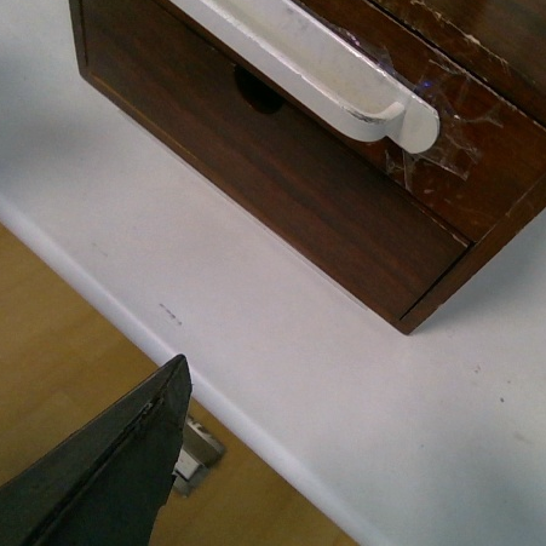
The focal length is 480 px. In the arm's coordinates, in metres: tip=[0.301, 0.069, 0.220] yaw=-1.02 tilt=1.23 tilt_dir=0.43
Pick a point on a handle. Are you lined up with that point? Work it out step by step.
Handle: pixel (271, 32)
Where the gripper would land if it went straight down: (223, 542)
Error right in the image ≈ -0.034 m (as if seen from straight overhead; perspective puts the point's pixel right of the landing spot)
Error up in the image ≈ 0.212 m
Image right, in the arm's axes = (cos(yaw), sin(yaw)) = (cos(-1.02), sin(-1.02)) = (0.523, -0.852)
Image up, in the arm's axes = (-sin(yaw), cos(yaw)) = (0.852, 0.523)
Move = error right · image right + error up · image up = -0.034 · (0.523, -0.852) + 0.212 · (0.852, 0.523) = (0.163, 0.140) m
Target = tip + move = (0.301, 0.069) + (0.163, 0.140) = (0.464, 0.209) m
Distance to move = √(0.163² + 0.140²) = 0.215 m
Lined up (within 0.02 m)? 0.215 ≥ 0.02, so no
